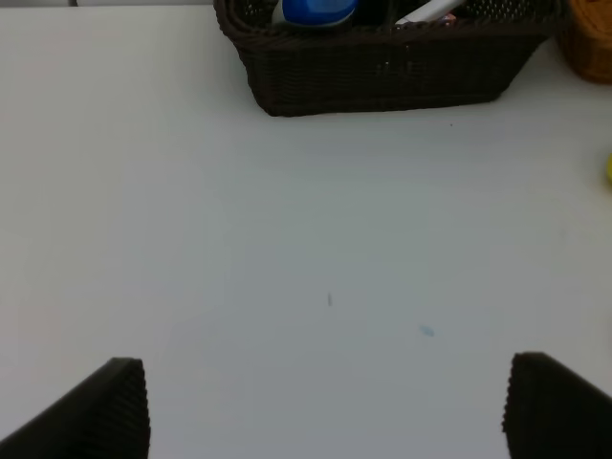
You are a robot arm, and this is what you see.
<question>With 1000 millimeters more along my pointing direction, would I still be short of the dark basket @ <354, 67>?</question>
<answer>no</answer>
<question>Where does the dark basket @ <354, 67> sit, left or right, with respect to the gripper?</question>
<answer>right</answer>
